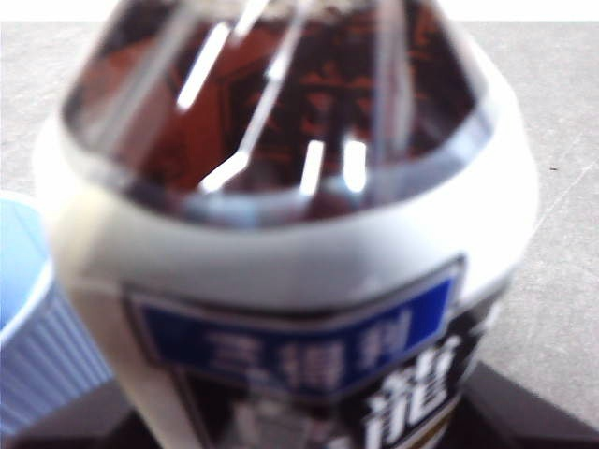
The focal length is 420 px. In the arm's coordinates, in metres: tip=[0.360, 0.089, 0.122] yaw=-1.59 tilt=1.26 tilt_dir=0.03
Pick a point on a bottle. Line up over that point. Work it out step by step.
Bottle: pixel (300, 233)
Where the gripper would land: (310, 324)
Error right in the picture ~ 0.001 m
Error up in the picture ~ 0.008 m
Picture right, in the arm's axes = (cos(yaw), sin(yaw)) = (cos(-1.59), sin(-1.59)) = (-0.019, -1.000)
Picture up, in the arm's axes = (-sin(yaw), cos(yaw)) = (1.000, -0.019)
Move = error right * picture right + error up * picture up = 0.001 * (-0.019, -1.000) + 0.008 * (1.000, -0.019) = (0.008, -0.001) m
New position = tip + move = (0.360, 0.089) + (0.008, -0.001) = (0.368, 0.088) m
Distance to move = sqrt(0.008**2 + (-0.001)**2) = 0.008 m
Lined up before moving (within 0.02 m)? 0.008 < 0.02, so yes
